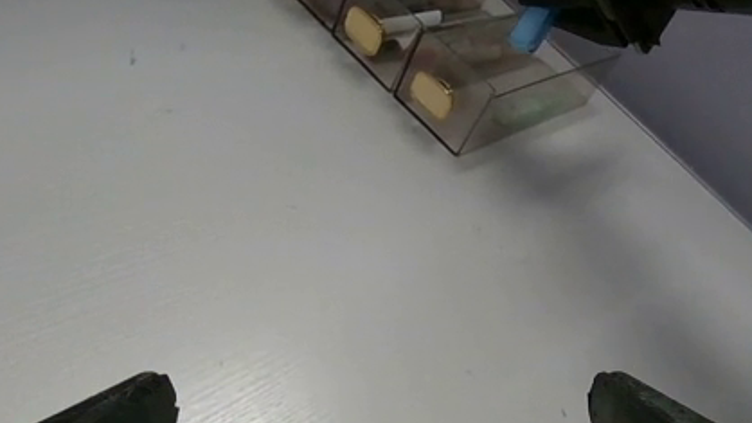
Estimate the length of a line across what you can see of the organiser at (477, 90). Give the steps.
Real span ≈ 10.1 cm
Edge pixels: (483, 20), (525, 129)
Span in pixels = √((525 - 483)² + (129 - 20)²) = 117 px
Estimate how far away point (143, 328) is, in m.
0.357
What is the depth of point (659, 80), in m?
0.745
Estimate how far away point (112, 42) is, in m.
0.479
